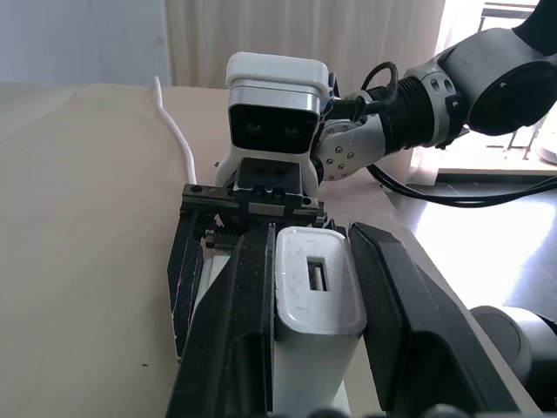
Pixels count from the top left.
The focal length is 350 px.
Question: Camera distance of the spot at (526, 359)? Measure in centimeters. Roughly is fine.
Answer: 29

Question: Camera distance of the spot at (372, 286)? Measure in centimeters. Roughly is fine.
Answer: 8

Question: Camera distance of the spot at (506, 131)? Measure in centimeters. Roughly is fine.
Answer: 26

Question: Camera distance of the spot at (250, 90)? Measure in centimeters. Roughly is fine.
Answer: 15

